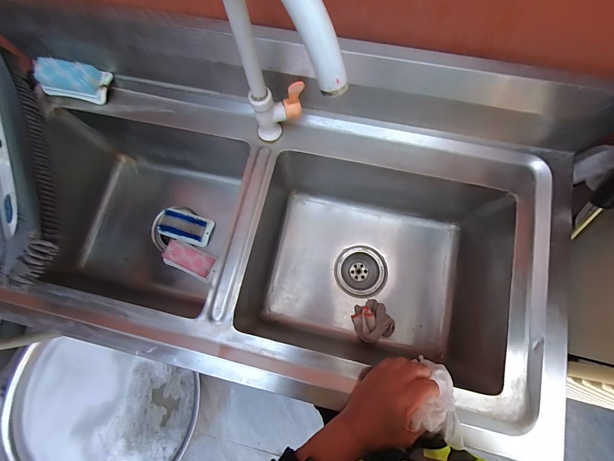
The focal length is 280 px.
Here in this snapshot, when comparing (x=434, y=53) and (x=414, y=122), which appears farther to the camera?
(x=414, y=122)

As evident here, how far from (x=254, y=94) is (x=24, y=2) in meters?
0.397

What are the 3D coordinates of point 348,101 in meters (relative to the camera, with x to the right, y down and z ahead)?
(0.073, -0.226, 0.488)

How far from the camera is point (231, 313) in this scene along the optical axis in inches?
16.84

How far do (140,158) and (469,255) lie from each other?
2.624ft

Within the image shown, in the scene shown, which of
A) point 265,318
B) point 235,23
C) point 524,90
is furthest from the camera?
point 265,318

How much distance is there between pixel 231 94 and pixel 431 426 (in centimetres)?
57.9

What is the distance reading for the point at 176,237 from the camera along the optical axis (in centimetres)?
66.1

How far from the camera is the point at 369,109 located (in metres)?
0.489

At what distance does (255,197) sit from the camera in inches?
18.34

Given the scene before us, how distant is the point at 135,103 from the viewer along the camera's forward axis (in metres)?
0.532

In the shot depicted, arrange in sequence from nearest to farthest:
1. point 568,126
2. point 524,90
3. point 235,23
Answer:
point 235,23 → point 524,90 → point 568,126

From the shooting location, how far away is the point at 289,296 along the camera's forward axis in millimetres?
627

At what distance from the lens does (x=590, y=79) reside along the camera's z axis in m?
0.357

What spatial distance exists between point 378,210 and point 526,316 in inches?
13.42

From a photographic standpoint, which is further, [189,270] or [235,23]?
[189,270]

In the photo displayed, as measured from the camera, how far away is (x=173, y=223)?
0.652 metres

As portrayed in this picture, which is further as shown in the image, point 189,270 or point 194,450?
point 194,450

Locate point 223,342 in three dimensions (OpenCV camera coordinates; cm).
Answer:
(-12.8, 17.1, 42.6)

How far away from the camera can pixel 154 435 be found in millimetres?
1004

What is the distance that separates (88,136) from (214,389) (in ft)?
3.438

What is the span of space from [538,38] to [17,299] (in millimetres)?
841

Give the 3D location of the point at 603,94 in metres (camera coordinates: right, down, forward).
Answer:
(0.388, -0.178, 0.364)
